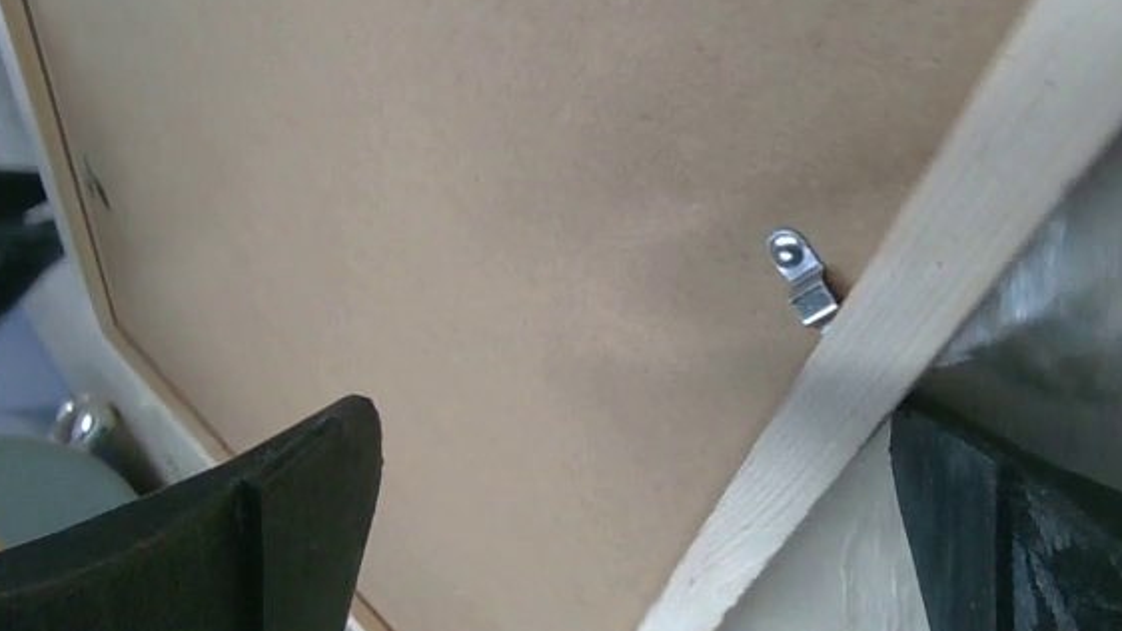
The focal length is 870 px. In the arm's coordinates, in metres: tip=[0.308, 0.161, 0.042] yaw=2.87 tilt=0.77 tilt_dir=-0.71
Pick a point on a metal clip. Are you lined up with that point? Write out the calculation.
Metal clip: pixel (801, 268)
Going straight down, the gripper lands at: (727, 345)
Error right in the image ≈ 0.013 m
Error up in the image ≈ 0.022 m
Image right, in the arm's axes = (cos(yaw), sin(yaw)) = (cos(2.87), sin(2.87)) = (-0.963, 0.268)
Image up, in the arm's axes = (-sin(yaw), cos(yaw)) = (-0.268, -0.963)
Move = error right * image right + error up * image up = 0.013 * (-0.963, 0.268) + 0.022 * (-0.268, -0.963) = (-0.018, -0.018) m
New position = tip + move = (0.308, 0.161) + (-0.018, -0.018) = (0.290, 0.143) m
Distance to move = sqrt((-0.018)^2 + (-0.018)^2) = 0.025 m
Lined up (within 0.02 m)? 0.025 >= 0.02, so no
